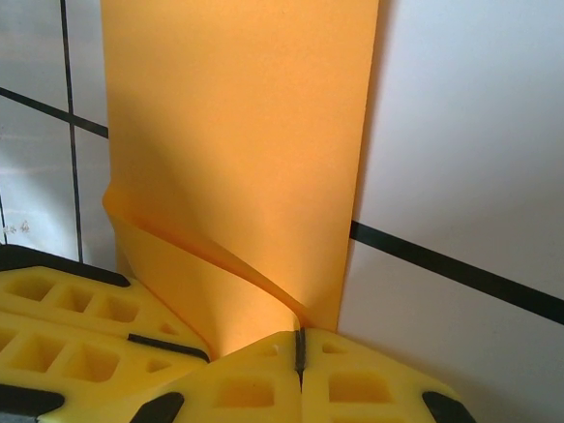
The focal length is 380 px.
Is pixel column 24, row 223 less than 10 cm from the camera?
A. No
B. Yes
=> A
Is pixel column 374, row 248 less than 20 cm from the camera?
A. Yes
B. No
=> A
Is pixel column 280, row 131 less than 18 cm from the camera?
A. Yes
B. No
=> A
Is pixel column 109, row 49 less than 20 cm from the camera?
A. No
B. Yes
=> B
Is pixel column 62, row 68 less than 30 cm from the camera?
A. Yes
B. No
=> A
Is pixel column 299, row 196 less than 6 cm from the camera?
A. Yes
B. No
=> B
